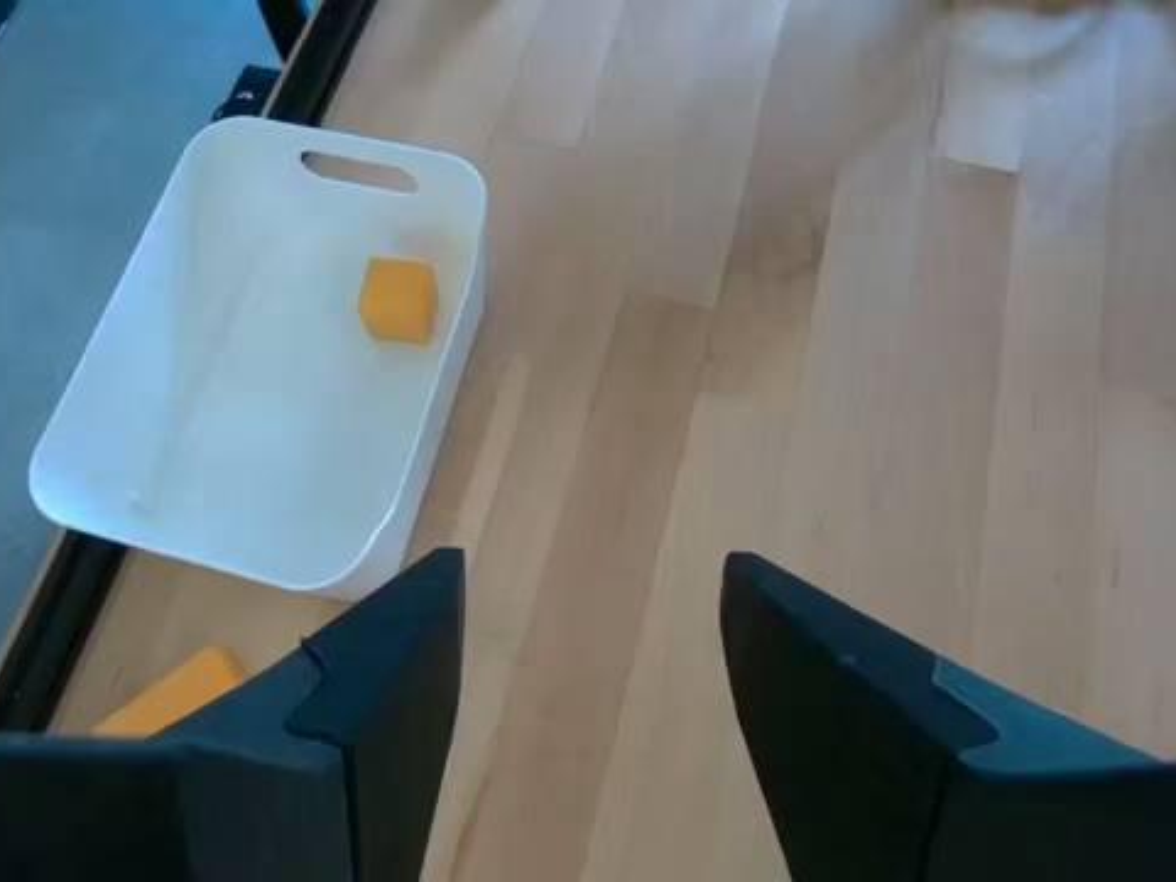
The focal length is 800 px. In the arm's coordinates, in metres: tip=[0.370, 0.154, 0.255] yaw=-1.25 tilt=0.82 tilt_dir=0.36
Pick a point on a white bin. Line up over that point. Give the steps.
White bin: at (236, 452)
Spot straight below the gripper: (581, 769)
Offset right in the image ~ -0.167 m
Offset up in the image ~ 0.147 m
Image right, in the arm's axes = (cos(yaw), sin(yaw)) = (cos(-1.25), sin(-1.25)) = (0.315, -0.949)
Image up, in the arm's axes = (-sin(yaw), cos(yaw)) = (0.949, 0.315)
Move = offset right * image right + offset up * image up = -0.167 * (0.315, -0.949) + 0.147 * (0.949, 0.315) = (0.087, 0.205) m
Target = tip + move = (0.370, 0.154) + (0.087, 0.205) = (0.457, 0.359) m
Length of the move = sqrt(0.087**2 + 0.205**2) = 0.223 m
Lined up to begin with (within 0.02 m)? 0.223 >= 0.02, so no
